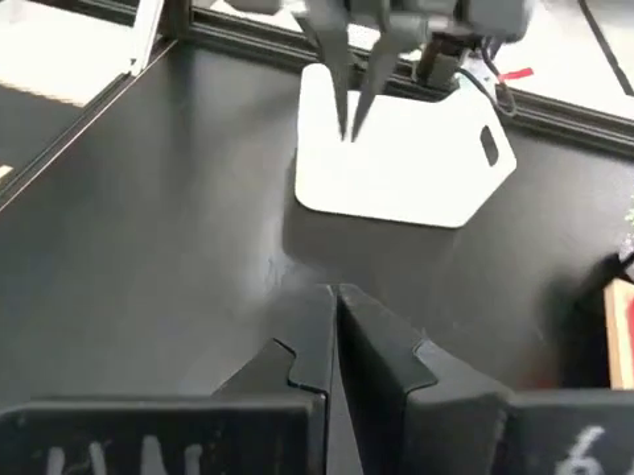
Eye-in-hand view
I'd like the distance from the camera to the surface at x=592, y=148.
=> It's 58.8 cm away.
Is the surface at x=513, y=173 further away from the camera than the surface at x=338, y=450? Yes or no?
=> yes
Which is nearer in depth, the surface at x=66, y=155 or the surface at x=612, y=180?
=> The surface at x=66, y=155.
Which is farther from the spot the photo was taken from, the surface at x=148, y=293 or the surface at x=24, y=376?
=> That would be the surface at x=148, y=293.
